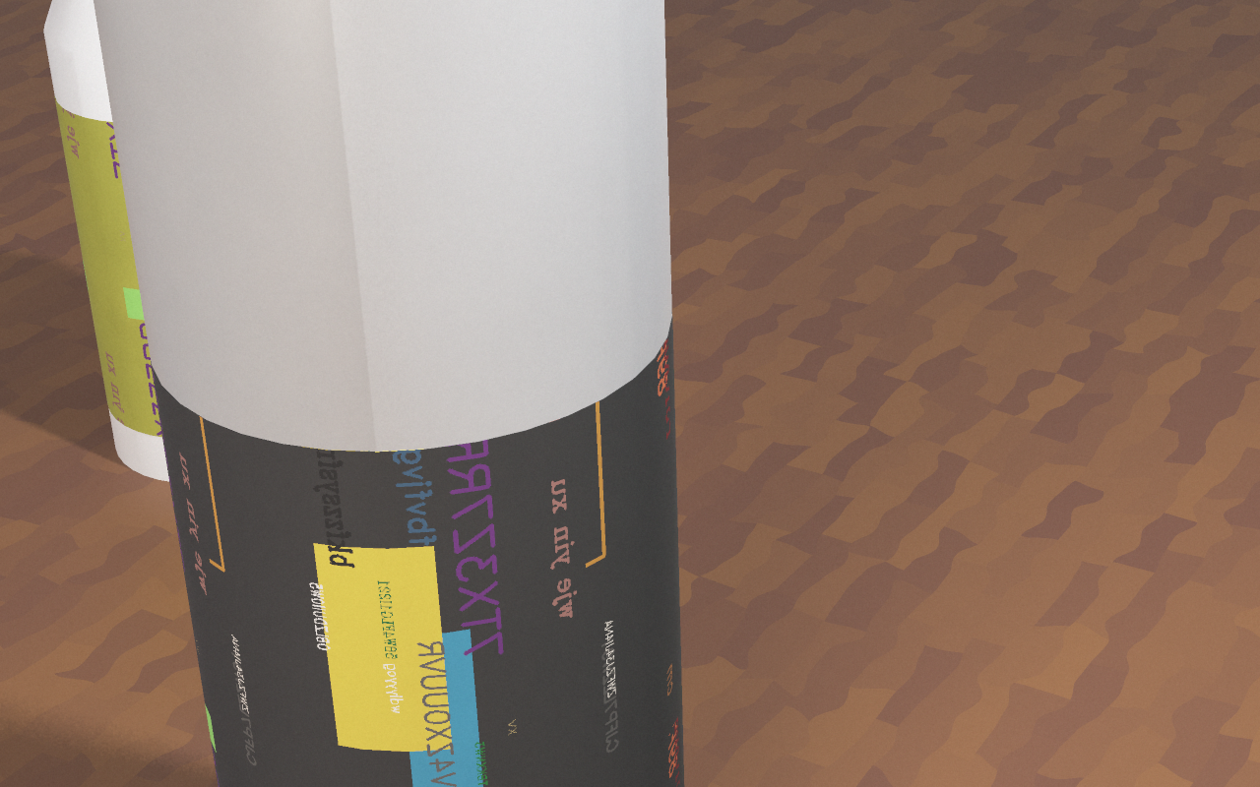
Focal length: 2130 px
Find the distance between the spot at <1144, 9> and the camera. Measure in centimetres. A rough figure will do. 95
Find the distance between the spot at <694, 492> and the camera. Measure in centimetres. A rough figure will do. 61
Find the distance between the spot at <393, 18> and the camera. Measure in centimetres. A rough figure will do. 29
